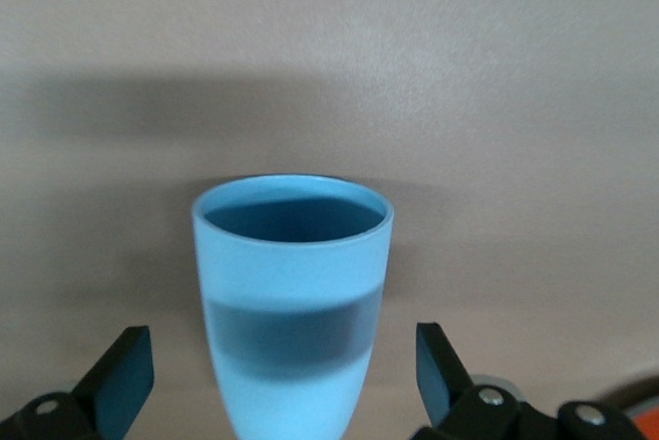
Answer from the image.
<question>In the wrist image, what vertical offset does the cup near <292, 271> have from the end effector's pointing axis? A rough figure will do.</question>
<answer>Up 1 inch.</answer>
<question>Tell me the distance from the viewpoint to the cup near <292, 271>. A rough figure will do.</question>
<answer>~6 inches.</answer>
